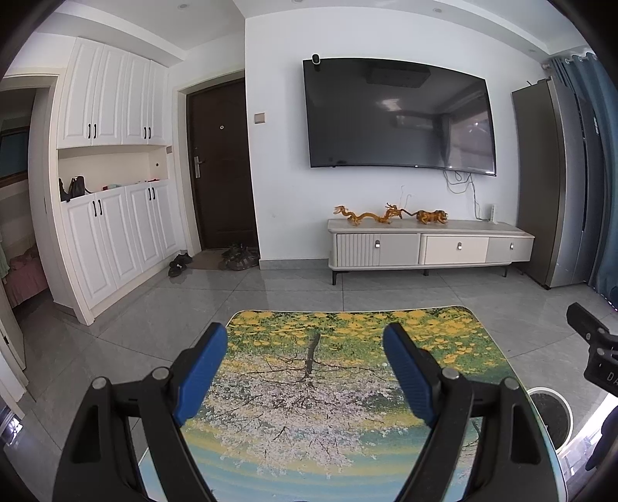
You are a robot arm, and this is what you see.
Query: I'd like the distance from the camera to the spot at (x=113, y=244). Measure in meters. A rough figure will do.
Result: ~1.5 m
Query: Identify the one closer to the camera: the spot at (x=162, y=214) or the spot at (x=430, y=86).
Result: The spot at (x=430, y=86)
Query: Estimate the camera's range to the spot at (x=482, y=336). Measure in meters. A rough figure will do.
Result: ~0.4 m
